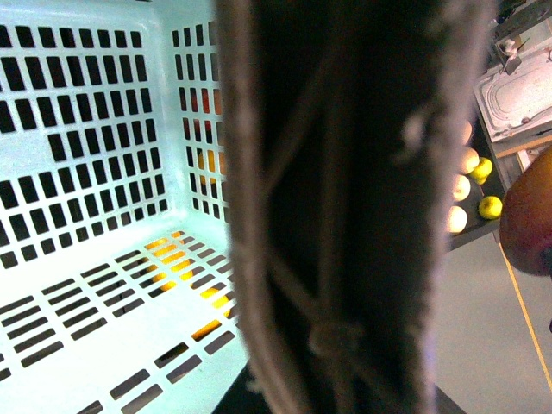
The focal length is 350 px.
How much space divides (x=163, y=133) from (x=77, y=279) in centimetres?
14.5

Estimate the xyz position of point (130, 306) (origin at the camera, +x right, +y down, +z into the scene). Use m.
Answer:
(-0.110, 0.072, 0.260)

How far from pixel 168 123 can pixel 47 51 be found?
101 millimetres

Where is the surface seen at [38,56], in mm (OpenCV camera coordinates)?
(-165, -108, 237)

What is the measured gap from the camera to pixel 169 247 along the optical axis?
1.040 feet

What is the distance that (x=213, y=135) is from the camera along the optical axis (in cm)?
28.3

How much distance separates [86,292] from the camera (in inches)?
10.56

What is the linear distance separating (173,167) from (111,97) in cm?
8.1

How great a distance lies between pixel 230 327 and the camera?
0.803ft

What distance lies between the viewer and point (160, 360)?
22.7 cm

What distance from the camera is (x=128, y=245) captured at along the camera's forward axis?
1.027 feet

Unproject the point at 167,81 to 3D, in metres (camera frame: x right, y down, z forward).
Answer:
(-0.093, -0.113, 0.296)

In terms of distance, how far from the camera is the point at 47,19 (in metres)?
0.233

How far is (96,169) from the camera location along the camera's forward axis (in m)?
0.287

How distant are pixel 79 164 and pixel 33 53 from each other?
0.267 feet

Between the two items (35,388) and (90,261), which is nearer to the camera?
(35,388)

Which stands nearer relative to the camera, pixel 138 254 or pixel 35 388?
pixel 35 388

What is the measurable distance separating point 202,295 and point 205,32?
0.654 feet

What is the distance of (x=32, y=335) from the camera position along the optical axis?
23.6cm

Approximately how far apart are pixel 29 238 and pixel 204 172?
0.484 feet
